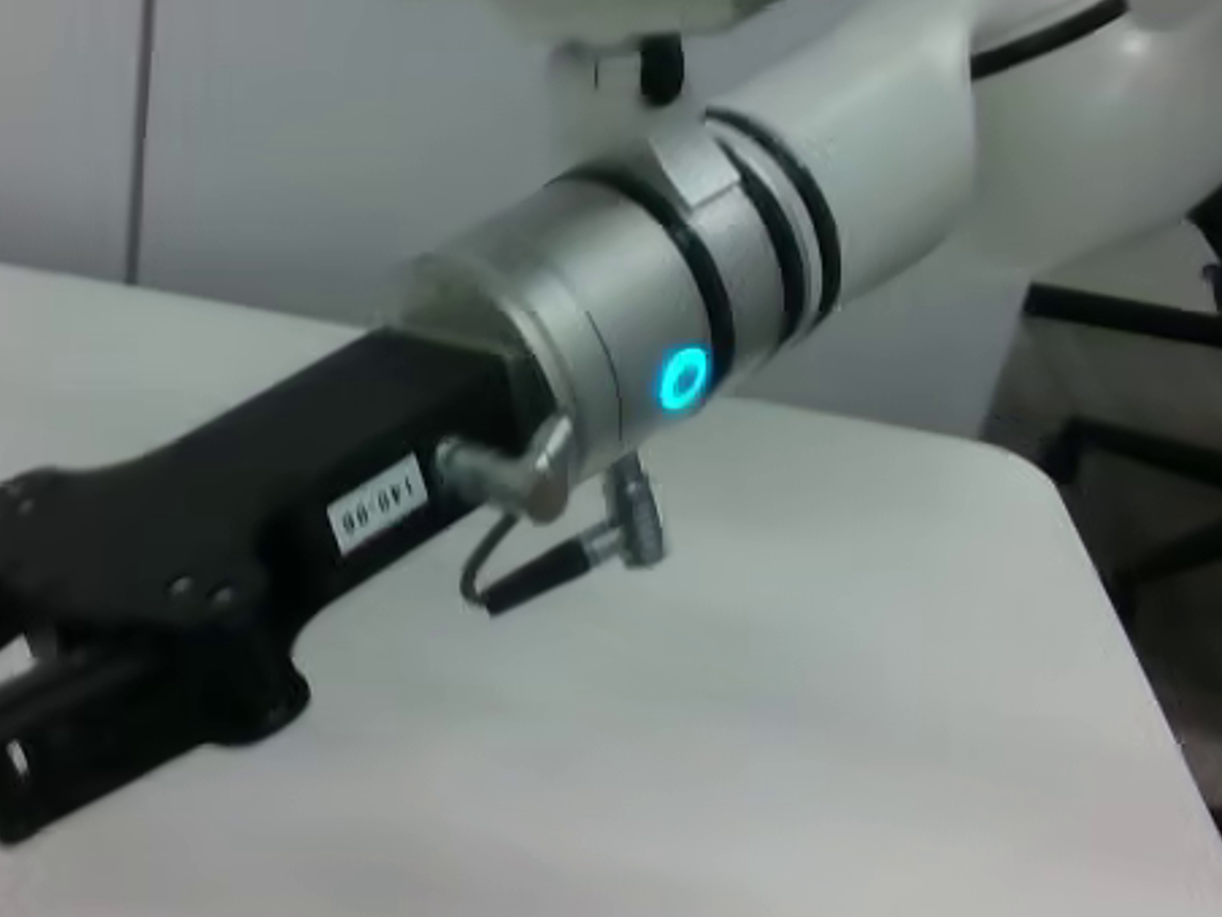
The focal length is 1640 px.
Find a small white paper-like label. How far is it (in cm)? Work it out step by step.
Location: (369, 509)
Edge pixels: (334, 531), (422, 478)
Apparent span = sqrt((422 - 334)^2 + (531 - 478)^2) = 103 px
True span: about 1.9 cm
Depth = focal length * true span / apparent span = 1640 * 1.9 / 103 = 30.3 cm
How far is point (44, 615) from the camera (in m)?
0.271
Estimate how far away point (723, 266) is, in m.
0.314
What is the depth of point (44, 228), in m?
0.729
